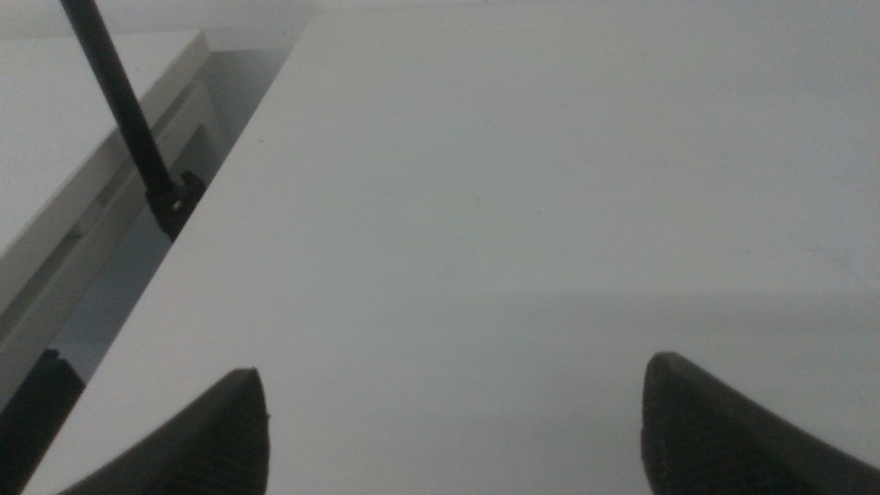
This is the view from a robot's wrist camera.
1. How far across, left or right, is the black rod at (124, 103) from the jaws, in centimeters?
left by 21.7 centimeters
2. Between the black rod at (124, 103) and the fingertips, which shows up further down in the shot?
the fingertips
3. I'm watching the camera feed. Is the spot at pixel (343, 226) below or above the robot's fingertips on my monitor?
above
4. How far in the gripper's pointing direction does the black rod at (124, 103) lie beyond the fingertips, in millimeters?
334 millimeters
